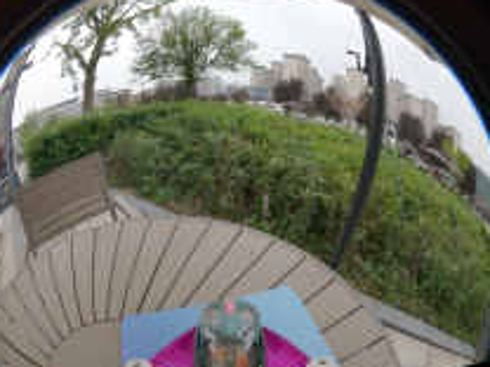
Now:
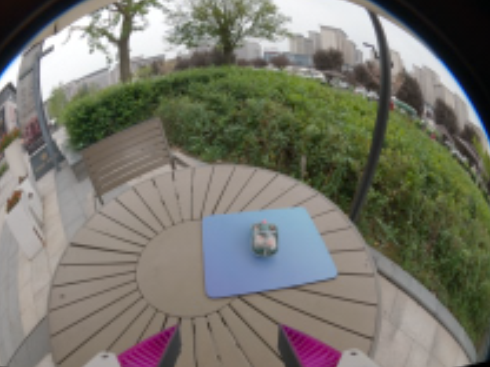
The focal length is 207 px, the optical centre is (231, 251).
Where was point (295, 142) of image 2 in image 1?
[256, 179]
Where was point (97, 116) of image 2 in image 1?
[54, 150]
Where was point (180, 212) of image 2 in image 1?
[92, 305]
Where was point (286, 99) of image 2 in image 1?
[246, 132]
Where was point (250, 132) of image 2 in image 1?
[207, 170]
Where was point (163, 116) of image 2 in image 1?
[115, 153]
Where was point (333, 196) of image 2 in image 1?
[300, 237]
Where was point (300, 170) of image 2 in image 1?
[262, 210]
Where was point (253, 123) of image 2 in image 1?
[209, 160]
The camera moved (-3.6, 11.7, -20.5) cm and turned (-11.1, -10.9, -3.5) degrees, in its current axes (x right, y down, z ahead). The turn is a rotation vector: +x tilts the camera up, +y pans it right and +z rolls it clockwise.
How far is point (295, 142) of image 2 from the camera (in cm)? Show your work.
In image 1: (256, 179)
Lens distortion: too large to triangulate
Depth ≈ 159.0 cm
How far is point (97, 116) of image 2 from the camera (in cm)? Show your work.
In image 1: (54, 150)
Lens distortion: too large to triangulate
Depth ≈ 205.0 cm
